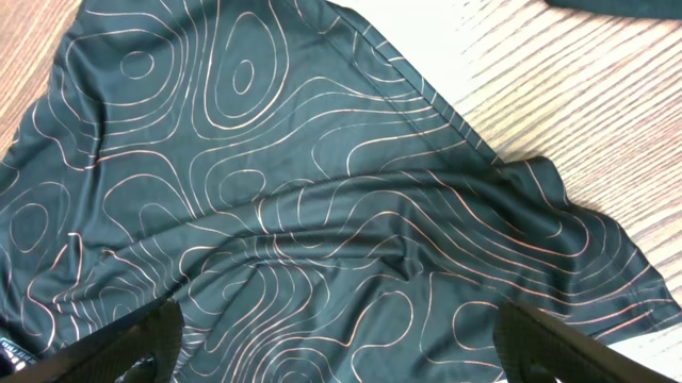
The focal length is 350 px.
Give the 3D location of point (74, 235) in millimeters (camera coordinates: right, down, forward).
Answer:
(-253, 44, 328)

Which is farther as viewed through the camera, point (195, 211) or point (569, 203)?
point (195, 211)

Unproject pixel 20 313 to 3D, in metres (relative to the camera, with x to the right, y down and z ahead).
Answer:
(-0.336, 0.131, 0.364)

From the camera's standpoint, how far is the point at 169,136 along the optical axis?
0.285 meters

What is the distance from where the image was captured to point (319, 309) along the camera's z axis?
0.922 ft

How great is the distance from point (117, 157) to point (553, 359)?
337mm

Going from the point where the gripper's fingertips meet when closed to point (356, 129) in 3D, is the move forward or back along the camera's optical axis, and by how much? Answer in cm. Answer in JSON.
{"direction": "forward", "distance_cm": 15.4}

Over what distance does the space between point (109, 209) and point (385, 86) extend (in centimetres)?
26.7

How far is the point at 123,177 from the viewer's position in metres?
0.303

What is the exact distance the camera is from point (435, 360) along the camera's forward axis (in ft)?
0.866

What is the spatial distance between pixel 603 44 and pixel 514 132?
7.0cm

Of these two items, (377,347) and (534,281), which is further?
(377,347)

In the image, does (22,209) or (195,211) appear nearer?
(195,211)

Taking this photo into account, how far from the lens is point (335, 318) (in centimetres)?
27.9

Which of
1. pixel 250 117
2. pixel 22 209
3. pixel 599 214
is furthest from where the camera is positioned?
pixel 22 209

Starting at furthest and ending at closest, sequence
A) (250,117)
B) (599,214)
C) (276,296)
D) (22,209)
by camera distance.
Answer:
(22,209) > (276,296) > (250,117) > (599,214)

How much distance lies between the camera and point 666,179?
211mm

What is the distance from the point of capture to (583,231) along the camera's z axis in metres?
0.225

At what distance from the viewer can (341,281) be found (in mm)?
272

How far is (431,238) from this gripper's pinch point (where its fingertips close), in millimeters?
168

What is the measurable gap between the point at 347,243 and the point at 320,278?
0.126 feet

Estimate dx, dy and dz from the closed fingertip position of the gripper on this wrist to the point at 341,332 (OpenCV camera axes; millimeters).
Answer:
(3, 80, 184)

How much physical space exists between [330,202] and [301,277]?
0.068 meters

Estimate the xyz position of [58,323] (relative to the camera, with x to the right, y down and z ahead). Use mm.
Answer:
(-286, 137, 350)

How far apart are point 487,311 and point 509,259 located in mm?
42

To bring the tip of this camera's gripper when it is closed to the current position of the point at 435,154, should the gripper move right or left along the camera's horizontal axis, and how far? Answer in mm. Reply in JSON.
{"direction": "right", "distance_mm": 68}

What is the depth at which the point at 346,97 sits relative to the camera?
24.6 centimetres
